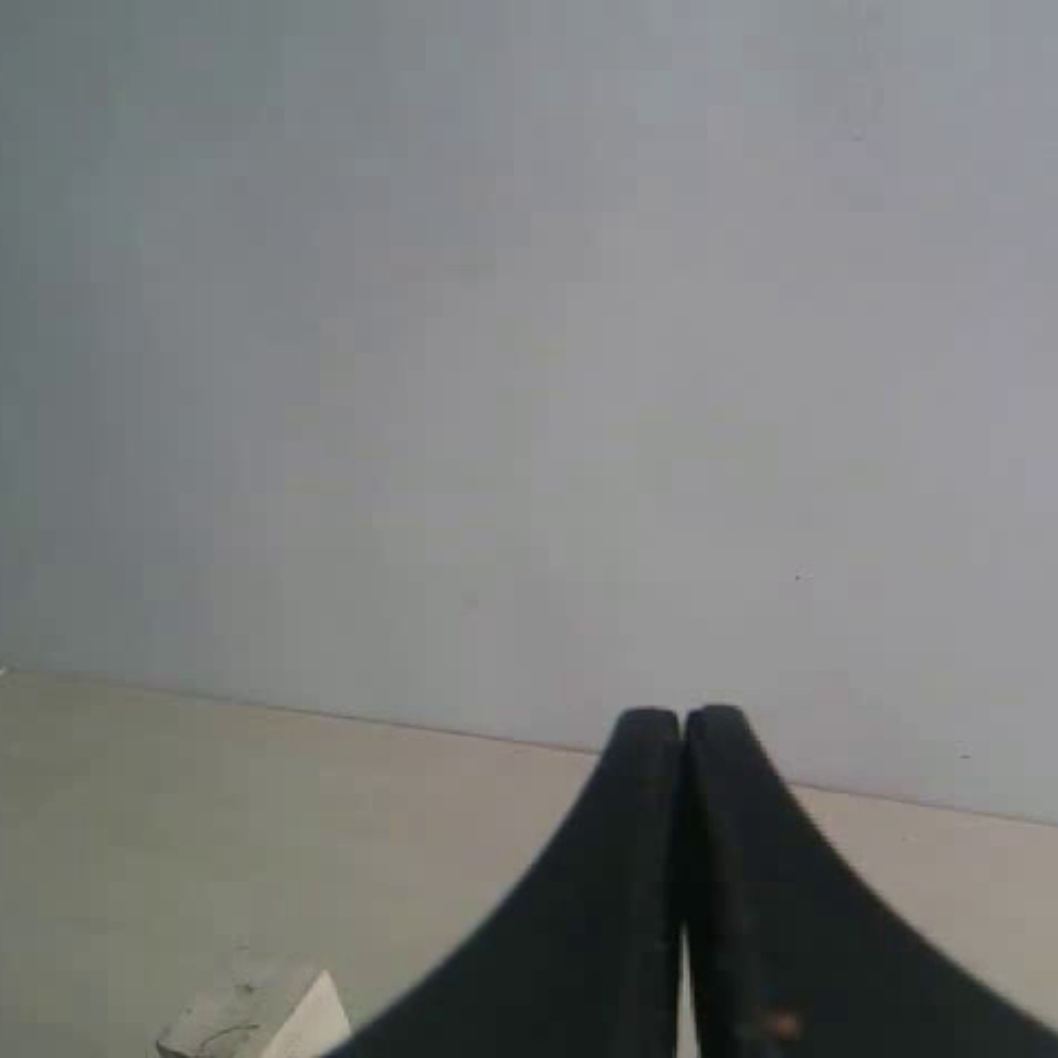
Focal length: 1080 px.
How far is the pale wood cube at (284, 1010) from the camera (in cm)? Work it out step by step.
True size ~ 5.4 cm
Opposite edges: (184, 1010), (344, 1010)
Size in pixels = 344 - 184 = 160 px
Depth = focal length * true size / size in pixels = 1080 * 5.4 / 160 = 36.5 cm
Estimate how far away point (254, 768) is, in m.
0.847
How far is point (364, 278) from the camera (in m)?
0.655
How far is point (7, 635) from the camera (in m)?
0.982
